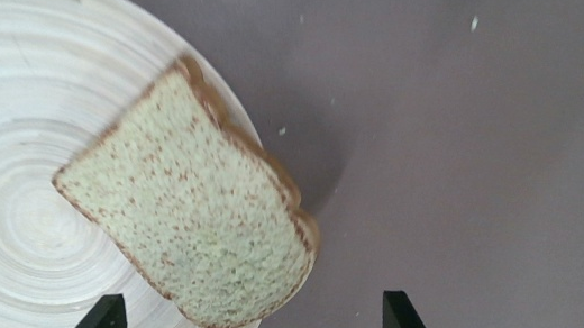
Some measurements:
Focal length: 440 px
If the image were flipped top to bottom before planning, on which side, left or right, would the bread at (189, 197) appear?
Left

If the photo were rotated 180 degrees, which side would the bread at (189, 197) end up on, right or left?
Right

